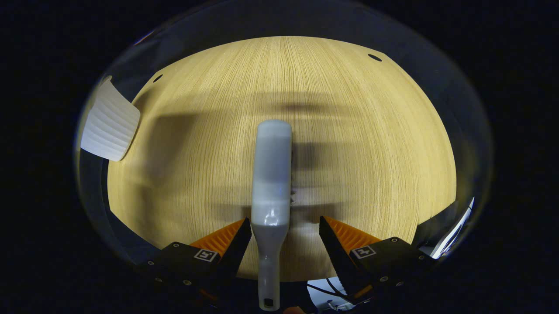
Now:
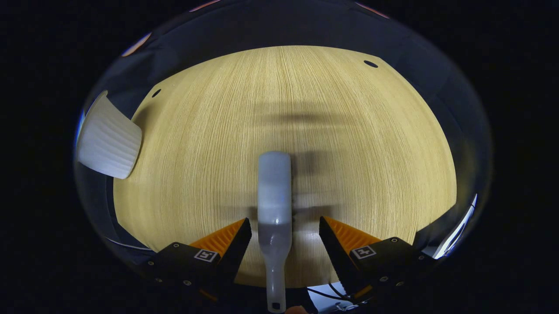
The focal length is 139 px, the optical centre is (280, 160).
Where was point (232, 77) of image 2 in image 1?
[233, 64]
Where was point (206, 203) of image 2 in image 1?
[201, 194]
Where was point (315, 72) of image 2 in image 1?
[319, 62]
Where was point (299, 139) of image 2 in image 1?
[301, 129]
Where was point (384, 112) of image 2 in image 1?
[389, 107]
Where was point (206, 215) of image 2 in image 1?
[200, 206]
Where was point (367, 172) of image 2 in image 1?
[369, 166]
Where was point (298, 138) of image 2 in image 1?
[299, 128]
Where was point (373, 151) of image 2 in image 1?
[376, 146]
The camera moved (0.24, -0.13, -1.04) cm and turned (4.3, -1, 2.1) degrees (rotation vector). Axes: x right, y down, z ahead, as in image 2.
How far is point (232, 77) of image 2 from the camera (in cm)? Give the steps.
Match in image 1: (233, 64)
Lens distortion: too large to triangulate
Depth: about 26.8 cm
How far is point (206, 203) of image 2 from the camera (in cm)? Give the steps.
Match in image 1: (201, 194)
Lens distortion: too large to triangulate
Depth: about 17.4 cm
